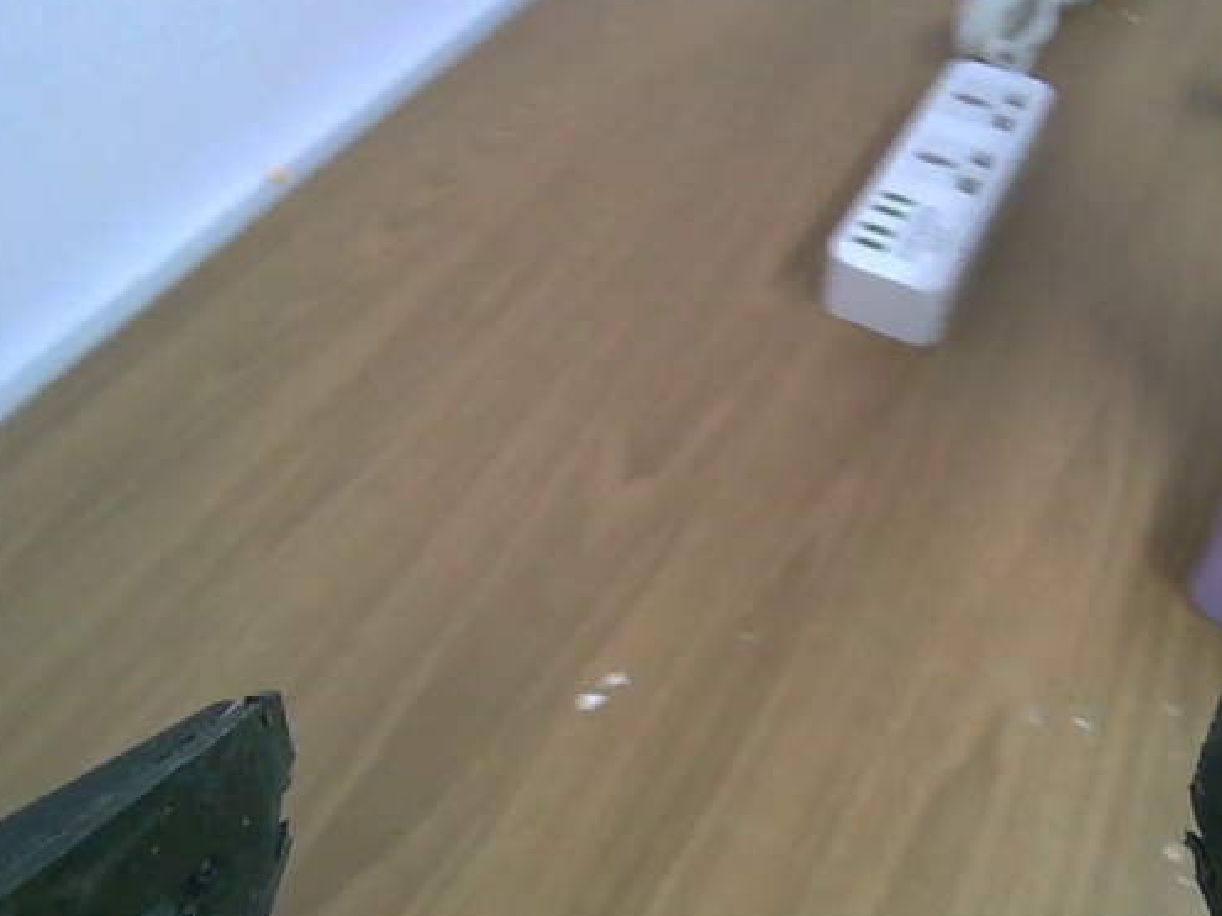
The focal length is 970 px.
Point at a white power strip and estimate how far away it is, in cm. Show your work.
Position in the image: (936, 201)
Opposite edges: (877, 167), (990, 222)
Size in pixels = sqrt((990 - 877)**2 + (222 - 167)**2) = 126 px
True size ~ 5.4 cm
Distance = focal length * true size / size in pixels = 970 * 5.4 / 126 = 41.6 cm
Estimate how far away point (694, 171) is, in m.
0.461
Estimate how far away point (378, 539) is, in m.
0.336
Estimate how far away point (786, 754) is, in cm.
29.1
